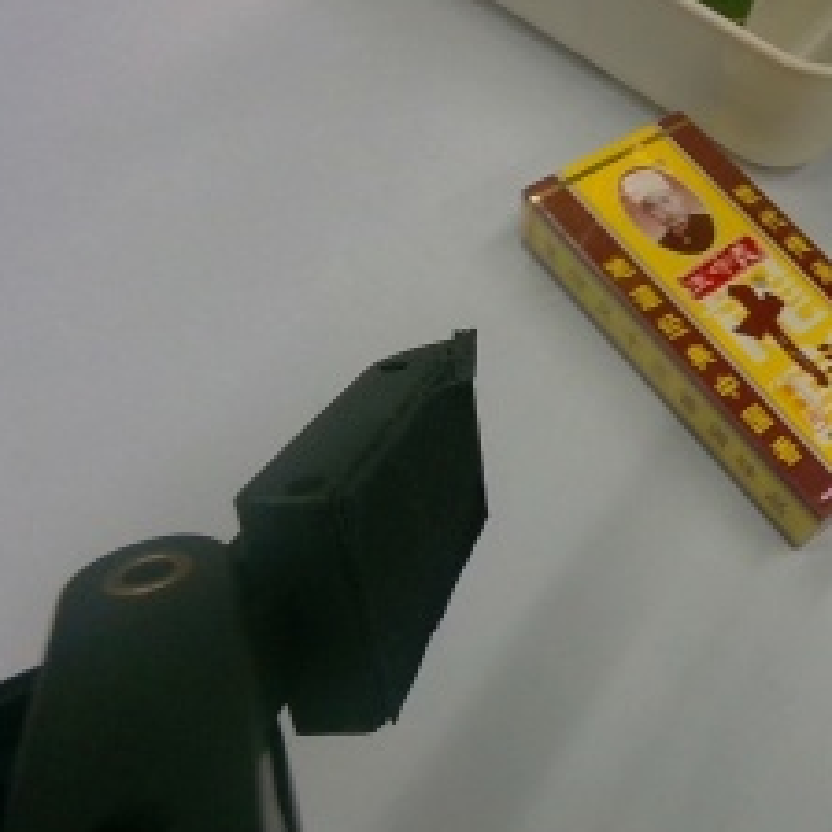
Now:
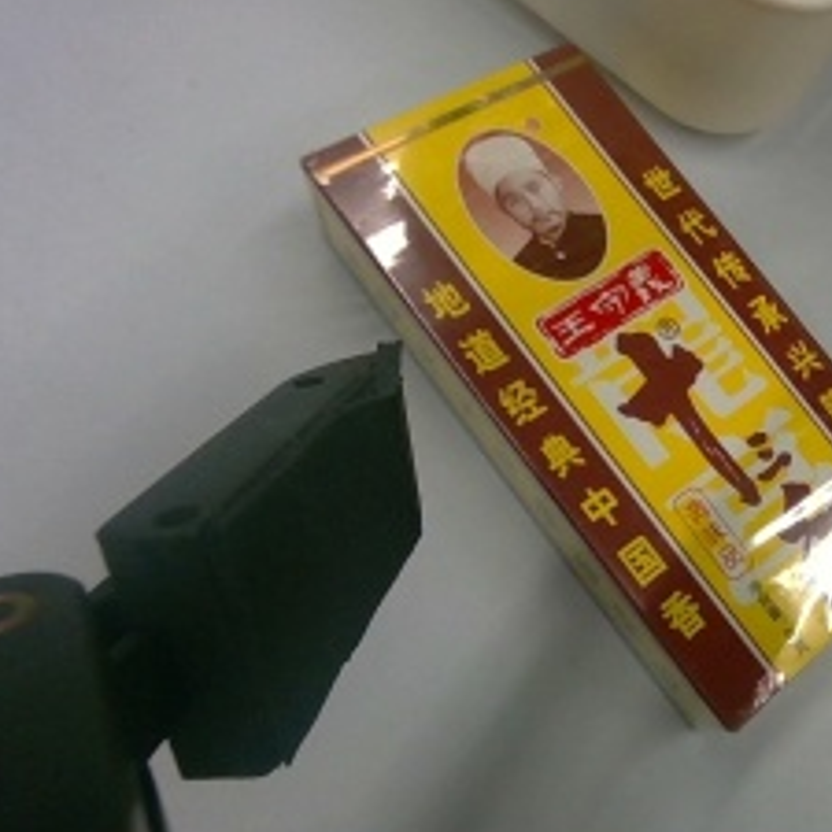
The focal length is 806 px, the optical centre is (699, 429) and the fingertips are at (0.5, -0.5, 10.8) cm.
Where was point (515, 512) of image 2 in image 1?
[662, 412]
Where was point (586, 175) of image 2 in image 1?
[698, 192]
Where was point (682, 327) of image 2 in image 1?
[769, 280]
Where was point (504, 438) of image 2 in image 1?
[661, 349]
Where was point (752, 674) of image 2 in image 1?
out of view
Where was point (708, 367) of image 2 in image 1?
[788, 305]
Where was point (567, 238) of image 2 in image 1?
[690, 229]
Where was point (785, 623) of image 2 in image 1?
out of view
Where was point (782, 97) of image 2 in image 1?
[822, 137]
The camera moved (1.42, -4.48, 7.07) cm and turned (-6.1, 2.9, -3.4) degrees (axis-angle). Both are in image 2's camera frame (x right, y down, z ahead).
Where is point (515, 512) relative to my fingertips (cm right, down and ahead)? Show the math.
Same point in image 1: (662, 412)
Lens distortion: small
With the camera's turn undone = (662, 412) rotated by (6.1, -2.9, 3.4) degrees = (624, 322)
Shift in y = 322 − 512 = -190 px
Pixels from centre = 322 − 429 = -107 px
Depth = (focal length × move down − pixels from centre × move ahead) / shift = (806 × (-4.48) − (-107) × 7.07) / (-190) = (-3610.88 − (-756.49)) / (-190) = -2854.39 / (-190) = 15.0 cm
Right of the camera = (x − centre x) × depth / focal length = (515 − 699) × 15.0 / 806 = -3.4 cm
Down from the camera = (y − centre y) × depth / focal length = (512 − 429) × 15.0 / 806 = 1.5 cm
From the fingertips = (right, down, depth) − fingertips = (-3.4, 1.5, 15.0) − (0.5, -0.5, 10.8) = (-3.9, 2.0, 4.2) cm
If I closed now, would that point be between the fingertips? no
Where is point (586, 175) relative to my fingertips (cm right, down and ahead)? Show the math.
Same point in image 1: (698, 192)
Lens distortion: small
With the camera's turn undone = (698, 192) rotated by (6.1, -2.9, 3.4) degrees = (674, 94)
Shift in x = 674 − 586 = 88 px
Pixels from centre = 674 − 699 = -25 px
Depth = (focal length × move right − pixels from centre × move ahead) / shift = (806 × 1.42 − (-25) × 7.07) / 88 = (1144.52 − (-176.75)) / 88 = 1321.27 / 88 = 15.0 cm
Right of the camera = (x − centre x) × depth / focal length = (586 − 699) × 15.0 / 806 = -2.1 cm
Down from the camera = (y − centre y) × depth / focal length = (175 − 429) × 15.0 / 806 = -4.7 cm
From the fingertips = (right, down, depth) − fingertips = (-2.1, -4.7, 15.0) − (0.5, -0.5, 10.8) = (-2.6, -4.2, 4.2) cm
If I closed now, would that point be between the fingertips? no
